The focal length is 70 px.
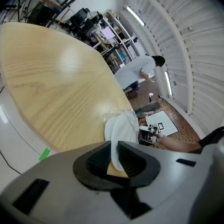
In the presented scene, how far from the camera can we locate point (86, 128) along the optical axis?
0.355 feet

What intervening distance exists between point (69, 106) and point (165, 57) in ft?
13.182

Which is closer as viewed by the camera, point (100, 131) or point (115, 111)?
point (100, 131)

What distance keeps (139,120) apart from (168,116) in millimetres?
1238

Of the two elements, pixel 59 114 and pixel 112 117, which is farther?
pixel 112 117

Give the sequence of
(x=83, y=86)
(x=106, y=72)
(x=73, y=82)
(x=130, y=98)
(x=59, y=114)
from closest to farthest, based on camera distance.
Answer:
(x=59, y=114) → (x=73, y=82) → (x=83, y=86) → (x=106, y=72) → (x=130, y=98)

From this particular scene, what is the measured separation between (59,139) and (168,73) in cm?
355.5

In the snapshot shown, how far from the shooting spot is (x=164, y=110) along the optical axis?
9.322 ft

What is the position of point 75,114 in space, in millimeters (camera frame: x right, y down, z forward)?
(-59, 4, 99)

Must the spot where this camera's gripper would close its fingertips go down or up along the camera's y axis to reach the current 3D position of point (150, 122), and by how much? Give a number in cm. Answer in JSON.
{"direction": "down", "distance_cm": 36.7}

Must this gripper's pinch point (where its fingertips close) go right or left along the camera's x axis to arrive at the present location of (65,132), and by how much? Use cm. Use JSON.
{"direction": "left", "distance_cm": 7.2}

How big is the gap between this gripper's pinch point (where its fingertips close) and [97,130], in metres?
0.046

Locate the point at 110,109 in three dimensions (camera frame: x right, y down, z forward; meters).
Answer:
(-0.005, -0.008, 0.214)

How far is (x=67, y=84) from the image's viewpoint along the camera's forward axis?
10.1cm

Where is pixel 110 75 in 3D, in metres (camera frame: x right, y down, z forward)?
(-0.011, -0.251, 0.412)

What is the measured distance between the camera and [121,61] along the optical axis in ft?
8.106

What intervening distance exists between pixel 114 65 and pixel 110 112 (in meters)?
3.176

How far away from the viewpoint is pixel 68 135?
0.254ft

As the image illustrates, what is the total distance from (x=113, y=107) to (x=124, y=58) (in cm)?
334.6

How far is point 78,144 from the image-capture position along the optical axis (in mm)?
84

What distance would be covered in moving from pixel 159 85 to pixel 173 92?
0.902 metres

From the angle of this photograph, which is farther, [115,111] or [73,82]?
[115,111]

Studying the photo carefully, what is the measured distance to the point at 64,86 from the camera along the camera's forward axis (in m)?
0.093

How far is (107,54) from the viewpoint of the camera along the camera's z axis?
1.545 m

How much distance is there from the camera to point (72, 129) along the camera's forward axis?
8.6cm

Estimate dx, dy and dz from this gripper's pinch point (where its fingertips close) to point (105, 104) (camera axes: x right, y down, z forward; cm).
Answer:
(-3.0, -7.3, 8.7)

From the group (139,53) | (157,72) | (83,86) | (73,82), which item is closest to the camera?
(73,82)
